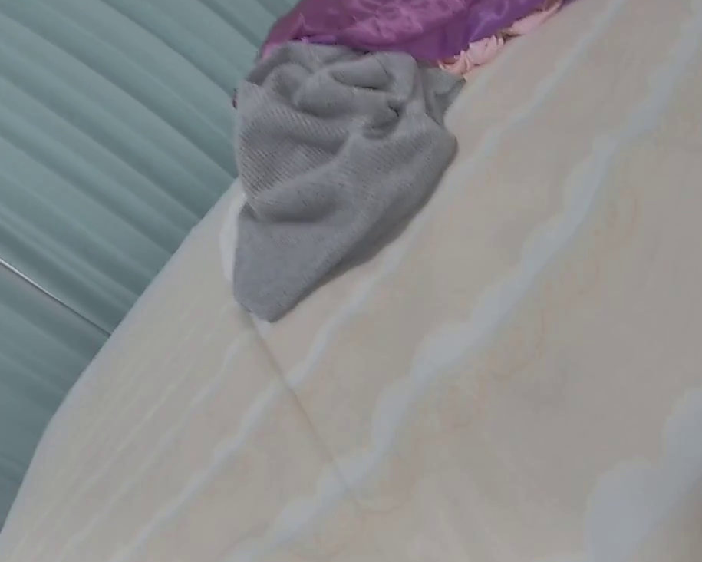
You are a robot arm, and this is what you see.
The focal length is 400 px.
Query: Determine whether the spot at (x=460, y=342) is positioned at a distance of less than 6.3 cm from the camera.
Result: no
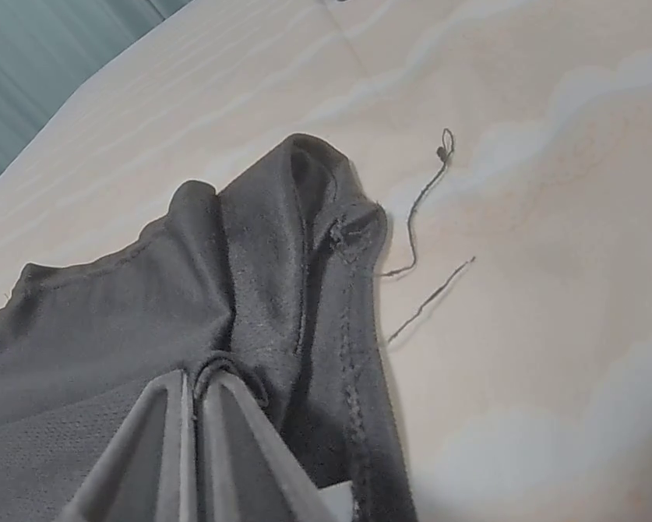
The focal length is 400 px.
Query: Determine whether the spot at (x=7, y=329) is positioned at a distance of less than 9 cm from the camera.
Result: no
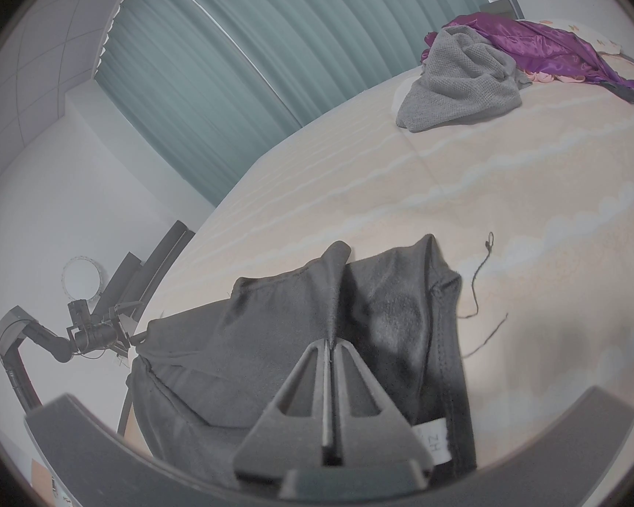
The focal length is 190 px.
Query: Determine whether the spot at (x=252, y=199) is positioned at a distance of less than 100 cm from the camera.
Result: yes
